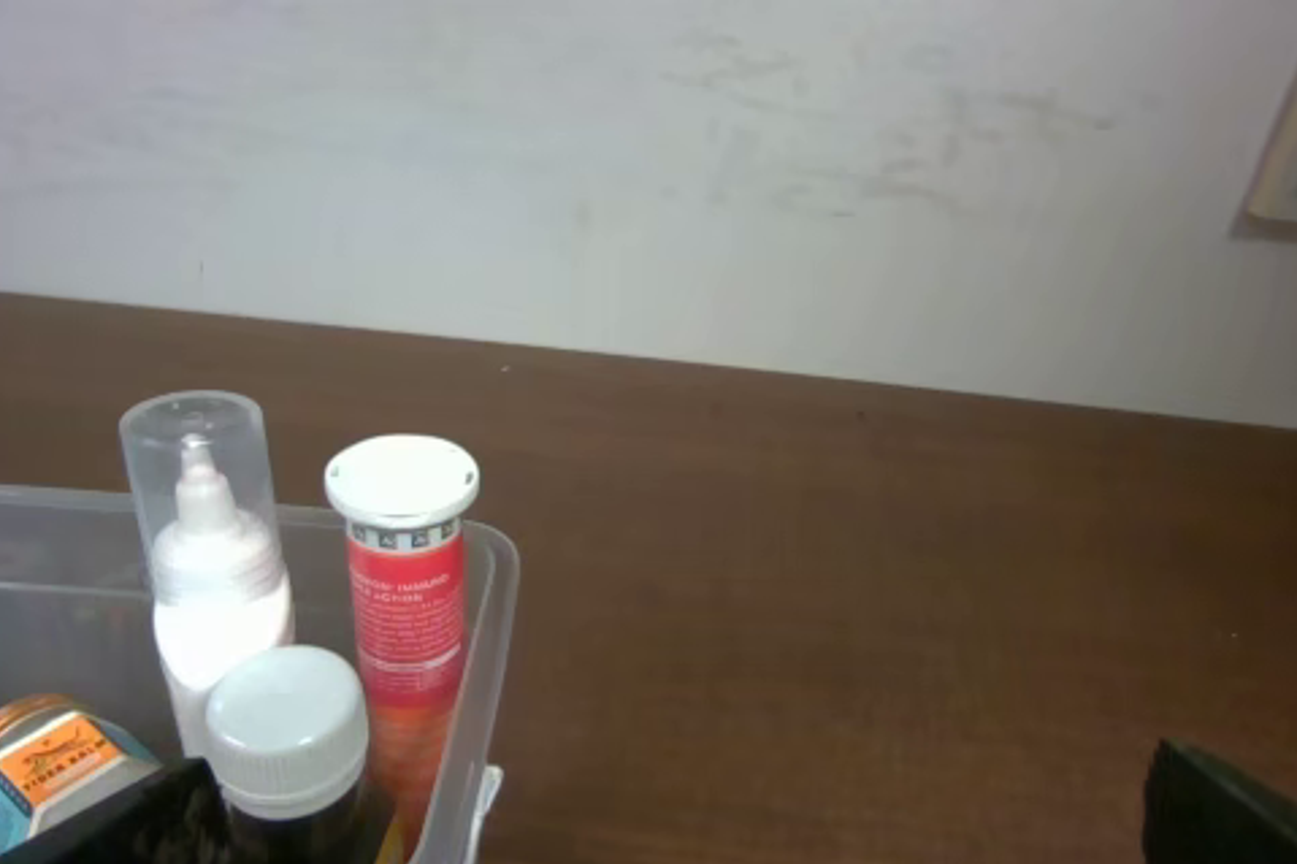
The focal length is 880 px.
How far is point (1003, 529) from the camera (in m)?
0.470
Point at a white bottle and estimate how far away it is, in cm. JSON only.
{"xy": [215, 564], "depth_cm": 20.4}
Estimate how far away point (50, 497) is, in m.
0.251
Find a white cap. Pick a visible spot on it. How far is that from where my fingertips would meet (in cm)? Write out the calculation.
Where the fingertips would meet: pixel (648, 807), depth ≈ 9.5 cm
White cap: pixel (288, 721), depth ≈ 17.0 cm
Ahead = object depth - fingertip depth = 17.0 - 9.5 = 7.5 cm
Right of the fingertips ≈ -7.0 cm
Down from the fingertips ≈ 1.1 cm
Straight-line distance = √(ahead² + right² + down²) = √(7.5² + (-7.0)² + 1.1²) = 10.3 cm
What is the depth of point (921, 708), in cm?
34.9
